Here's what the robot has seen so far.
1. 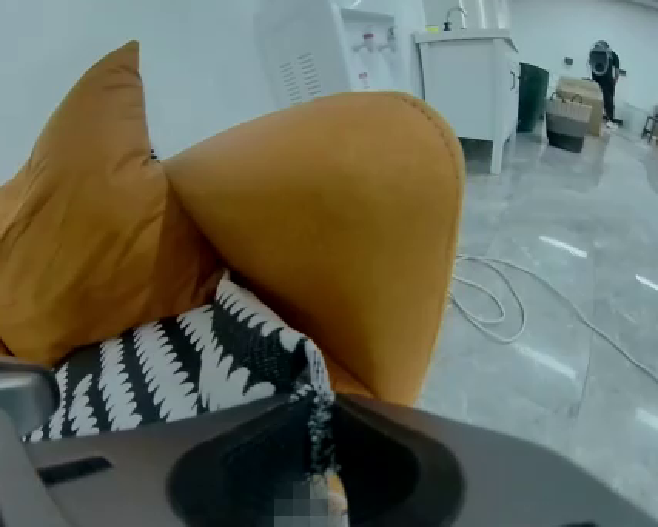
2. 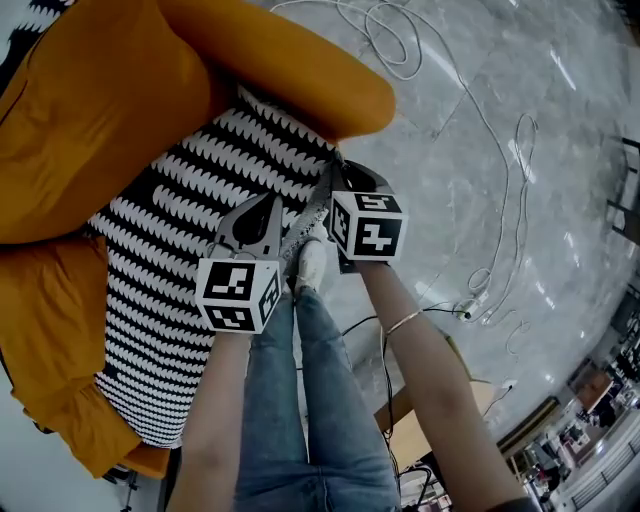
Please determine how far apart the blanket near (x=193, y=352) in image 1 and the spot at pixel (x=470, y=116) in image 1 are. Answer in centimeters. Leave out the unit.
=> 159.2
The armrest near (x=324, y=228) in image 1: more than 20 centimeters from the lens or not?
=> no
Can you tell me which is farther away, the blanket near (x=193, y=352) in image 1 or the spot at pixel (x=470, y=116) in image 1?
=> spot at pixel (x=470, y=116) in image 1
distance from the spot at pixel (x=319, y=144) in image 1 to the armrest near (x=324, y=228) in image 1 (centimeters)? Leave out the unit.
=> 3.6
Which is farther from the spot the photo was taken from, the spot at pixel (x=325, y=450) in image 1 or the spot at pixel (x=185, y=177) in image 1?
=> spot at pixel (x=185, y=177) in image 1
